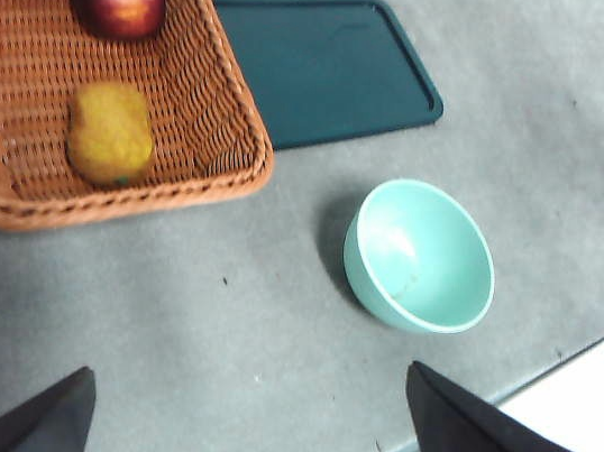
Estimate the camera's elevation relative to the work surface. 326 mm
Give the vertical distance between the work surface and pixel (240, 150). 50 mm
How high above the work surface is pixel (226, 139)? 40 mm
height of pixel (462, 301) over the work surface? 37 mm
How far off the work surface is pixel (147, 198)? 61 mm
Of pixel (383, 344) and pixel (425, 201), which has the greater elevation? Pixel (425, 201)
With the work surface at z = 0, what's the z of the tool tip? 211 mm
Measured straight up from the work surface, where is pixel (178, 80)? 23 mm
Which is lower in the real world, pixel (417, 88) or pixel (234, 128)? Pixel (417, 88)
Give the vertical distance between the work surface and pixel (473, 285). 42 mm
